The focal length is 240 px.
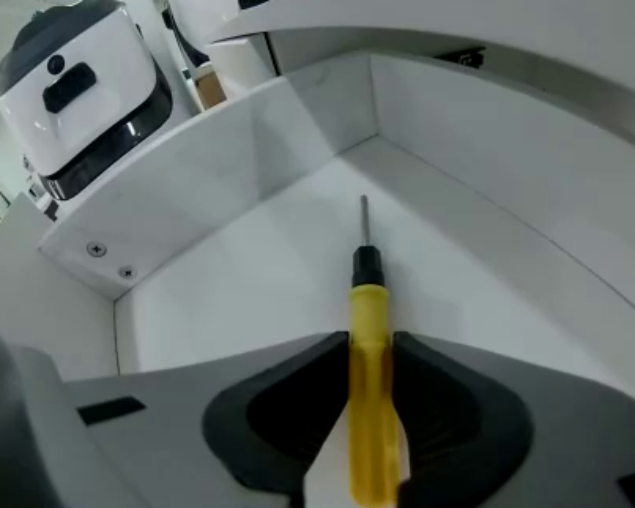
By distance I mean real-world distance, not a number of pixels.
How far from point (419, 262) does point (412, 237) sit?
1.6cm

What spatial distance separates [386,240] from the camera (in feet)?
0.41

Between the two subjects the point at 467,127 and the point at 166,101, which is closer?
the point at 467,127

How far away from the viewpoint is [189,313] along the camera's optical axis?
142 millimetres

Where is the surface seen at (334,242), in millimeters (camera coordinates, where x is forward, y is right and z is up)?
(136, 10, 7)

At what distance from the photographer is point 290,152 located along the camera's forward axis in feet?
0.58

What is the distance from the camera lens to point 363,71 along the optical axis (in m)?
0.15

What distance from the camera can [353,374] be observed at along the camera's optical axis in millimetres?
105

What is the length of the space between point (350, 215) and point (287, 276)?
52mm

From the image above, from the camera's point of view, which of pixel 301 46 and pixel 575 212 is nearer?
pixel 575 212

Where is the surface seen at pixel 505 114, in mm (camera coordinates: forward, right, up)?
(82, 91, 69)

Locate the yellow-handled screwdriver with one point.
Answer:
(366, 295)

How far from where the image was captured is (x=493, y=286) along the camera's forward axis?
0.09 m

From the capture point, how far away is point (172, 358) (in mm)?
128

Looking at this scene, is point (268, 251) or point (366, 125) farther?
point (366, 125)

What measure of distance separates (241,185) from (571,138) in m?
0.20

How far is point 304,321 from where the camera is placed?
11.6cm

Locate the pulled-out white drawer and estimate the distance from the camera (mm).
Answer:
[232, 283], 143 mm

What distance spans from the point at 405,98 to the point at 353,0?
0.332 ft
